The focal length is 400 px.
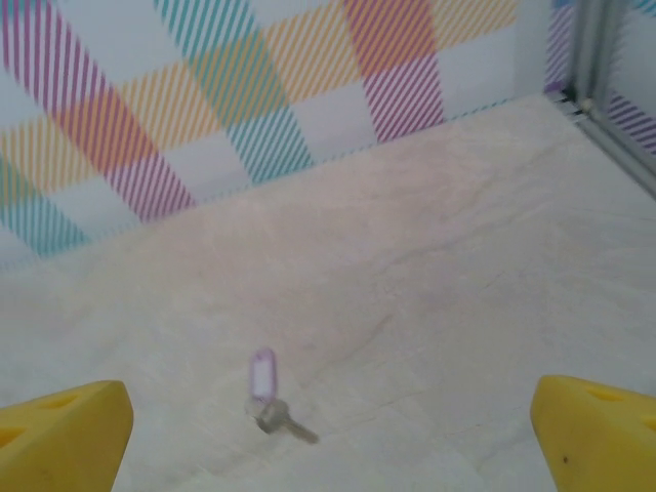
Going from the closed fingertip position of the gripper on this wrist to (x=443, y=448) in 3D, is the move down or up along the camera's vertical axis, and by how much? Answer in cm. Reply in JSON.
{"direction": "down", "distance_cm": 9.8}

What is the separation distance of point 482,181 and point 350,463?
29.1 cm

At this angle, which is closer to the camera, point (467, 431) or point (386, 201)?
point (467, 431)

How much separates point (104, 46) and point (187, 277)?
0.837 ft

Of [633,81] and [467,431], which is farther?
[633,81]

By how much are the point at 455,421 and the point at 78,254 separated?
0.523 metres

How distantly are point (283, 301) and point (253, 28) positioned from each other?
0.283 m

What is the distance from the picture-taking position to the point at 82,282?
0.508m

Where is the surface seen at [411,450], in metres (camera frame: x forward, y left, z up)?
(0.269, -0.059, -0.136)

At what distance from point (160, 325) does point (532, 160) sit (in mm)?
419

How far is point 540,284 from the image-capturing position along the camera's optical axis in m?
0.318

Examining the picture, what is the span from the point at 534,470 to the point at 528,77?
1.427 feet

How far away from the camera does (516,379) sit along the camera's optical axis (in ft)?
0.911

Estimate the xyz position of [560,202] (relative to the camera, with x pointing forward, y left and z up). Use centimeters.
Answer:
(36.3, -21.5, 4.1)

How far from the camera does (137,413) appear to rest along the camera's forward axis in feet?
1.165

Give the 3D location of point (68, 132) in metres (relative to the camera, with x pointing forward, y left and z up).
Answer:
(0.473, 0.302, 0.136)

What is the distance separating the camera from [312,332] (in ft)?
1.164

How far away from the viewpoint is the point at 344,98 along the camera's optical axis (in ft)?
1.570

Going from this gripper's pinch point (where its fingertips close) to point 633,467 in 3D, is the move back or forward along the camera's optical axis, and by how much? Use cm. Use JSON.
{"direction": "back", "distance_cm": 2.8}

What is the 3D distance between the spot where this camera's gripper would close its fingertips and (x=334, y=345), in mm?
251

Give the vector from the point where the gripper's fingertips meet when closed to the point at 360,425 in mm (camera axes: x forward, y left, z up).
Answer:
(197, -25, -94)

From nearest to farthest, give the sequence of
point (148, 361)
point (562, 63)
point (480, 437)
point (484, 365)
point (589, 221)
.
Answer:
point (480, 437)
point (484, 365)
point (589, 221)
point (148, 361)
point (562, 63)

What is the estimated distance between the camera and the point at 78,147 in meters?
0.487

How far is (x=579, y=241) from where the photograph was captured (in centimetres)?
33.2

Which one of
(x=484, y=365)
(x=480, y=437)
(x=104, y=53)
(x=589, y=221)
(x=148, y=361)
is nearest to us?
(x=480, y=437)

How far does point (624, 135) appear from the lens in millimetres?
436

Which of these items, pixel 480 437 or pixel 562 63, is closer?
pixel 480 437
